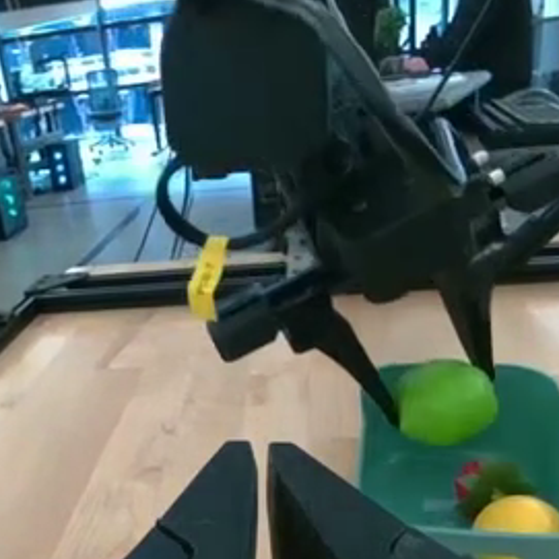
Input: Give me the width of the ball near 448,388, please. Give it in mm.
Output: Approx. 47 millimeters
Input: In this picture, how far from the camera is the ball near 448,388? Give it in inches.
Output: Approx. 12.7 inches
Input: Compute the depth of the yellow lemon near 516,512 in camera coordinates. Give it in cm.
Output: Approx. 29.0 centimeters
